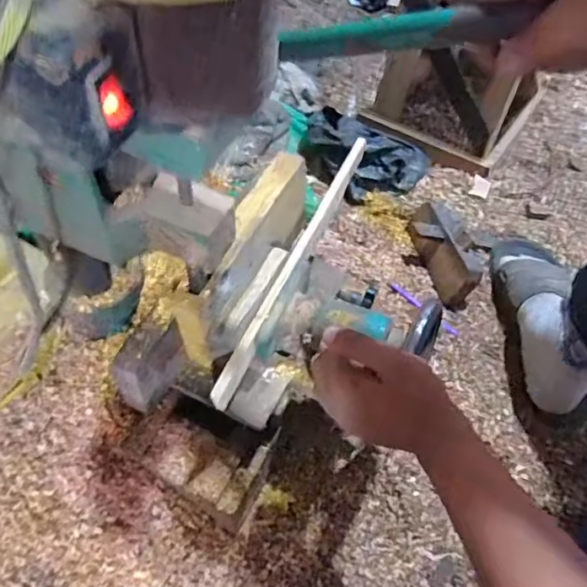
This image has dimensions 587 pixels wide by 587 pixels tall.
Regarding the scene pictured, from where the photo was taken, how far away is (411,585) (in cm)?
64.0

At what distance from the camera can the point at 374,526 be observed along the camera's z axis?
2.181ft

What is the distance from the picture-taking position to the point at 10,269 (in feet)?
2.03

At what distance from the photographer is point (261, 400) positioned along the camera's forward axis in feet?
1.83

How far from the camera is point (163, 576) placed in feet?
1.94

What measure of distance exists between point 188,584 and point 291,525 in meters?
0.13

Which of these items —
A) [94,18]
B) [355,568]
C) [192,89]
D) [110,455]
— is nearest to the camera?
[94,18]

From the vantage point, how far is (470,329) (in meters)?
0.82

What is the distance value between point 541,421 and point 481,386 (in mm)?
99

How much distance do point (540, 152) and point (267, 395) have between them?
2.767 ft

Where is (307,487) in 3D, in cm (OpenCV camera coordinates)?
(1.7, 23.3, 66.5)

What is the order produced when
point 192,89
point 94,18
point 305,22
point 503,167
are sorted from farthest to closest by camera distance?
point 305,22
point 503,167
point 192,89
point 94,18

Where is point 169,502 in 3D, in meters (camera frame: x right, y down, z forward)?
(-0.134, 0.224, 0.596)

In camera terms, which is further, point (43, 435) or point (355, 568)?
point (355, 568)

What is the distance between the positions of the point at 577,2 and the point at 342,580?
23.72 inches

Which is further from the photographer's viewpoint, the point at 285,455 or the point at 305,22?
the point at 305,22

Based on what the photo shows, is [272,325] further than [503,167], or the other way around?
[503,167]

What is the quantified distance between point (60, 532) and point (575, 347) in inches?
24.30

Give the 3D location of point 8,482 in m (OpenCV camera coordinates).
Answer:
(-0.295, 0.196, 0.573)

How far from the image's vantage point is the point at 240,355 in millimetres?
524

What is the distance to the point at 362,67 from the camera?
3.961 feet

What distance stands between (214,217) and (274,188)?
0.550ft

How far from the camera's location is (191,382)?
563 mm
